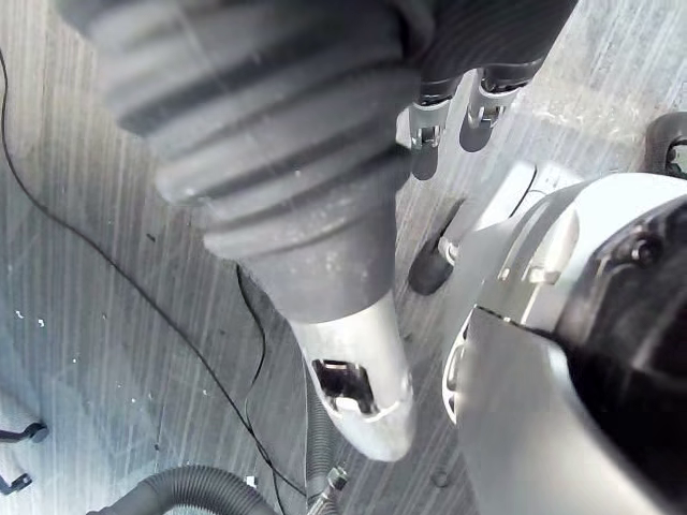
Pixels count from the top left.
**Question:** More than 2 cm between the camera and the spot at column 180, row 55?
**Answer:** Yes

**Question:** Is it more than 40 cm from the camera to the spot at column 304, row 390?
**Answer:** Yes

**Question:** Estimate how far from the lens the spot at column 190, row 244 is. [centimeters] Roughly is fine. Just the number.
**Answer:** 71

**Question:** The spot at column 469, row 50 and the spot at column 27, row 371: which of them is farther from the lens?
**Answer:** spot at column 27, row 371

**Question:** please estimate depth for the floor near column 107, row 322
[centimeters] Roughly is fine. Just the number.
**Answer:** 83

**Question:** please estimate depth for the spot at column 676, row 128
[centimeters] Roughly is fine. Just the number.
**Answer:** 48

